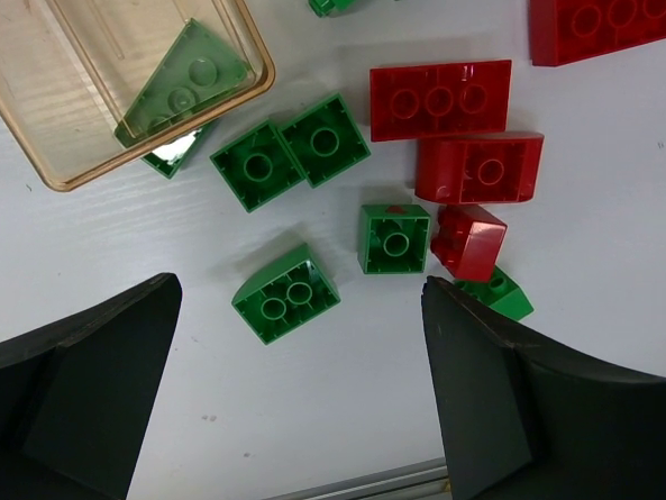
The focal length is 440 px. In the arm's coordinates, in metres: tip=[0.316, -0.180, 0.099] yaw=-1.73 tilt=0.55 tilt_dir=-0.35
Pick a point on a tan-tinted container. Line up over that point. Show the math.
Tan-tinted container: at (75, 37)
Spot straight below the gripper: (281, 213)
Error right in the image ≈ -0.089 m
Error up in the image ≈ 0.084 m
Image right, in the arm's axes = (cos(yaw), sin(yaw)) = (cos(-1.73), sin(-1.73)) = (-0.159, -0.987)
Image up, in the arm's axes = (-sin(yaw), cos(yaw)) = (0.987, -0.159)
Move = error right × image right + error up × image up = -0.089 × (-0.159, -0.987) + 0.084 × (0.987, -0.159) = (0.097, 0.074) m
New position = tip + move = (0.316, -0.180) + (0.097, 0.074) = (0.413, -0.106) m
Length of the move = √(0.097² + 0.074²) = 0.122 m
Lined up before the move (within 0.02 m)? 0.122 ≥ 0.02, so no
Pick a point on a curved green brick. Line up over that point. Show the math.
Curved green brick: at (325, 141)
Spot straight below the gripper: (281, 213)
Error right in the image ≈ 0.020 m
Error up in the image ≈ 0.040 m
Image right, in the arm's axes = (cos(yaw), sin(yaw)) = (cos(-1.73), sin(-1.73)) = (-0.159, -0.987)
Image up, in the arm's axes = (-sin(yaw), cos(yaw)) = (0.987, -0.159)
Move = error right × image right + error up × image up = 0.020 × (-0.159, -0.987) + 0.040 × (0.987, -0.159) = (0.036, -0.026) m
New position = tip + move = (0.316, -0.180) + (0.036, -0.026) = (0.352, -0.206) m
Length of the move = √(0.036² + (-0.026)²) = 0.044 m
Lined up before the move (within 0.02 m)? 0.044 ≥ 0.02, so no
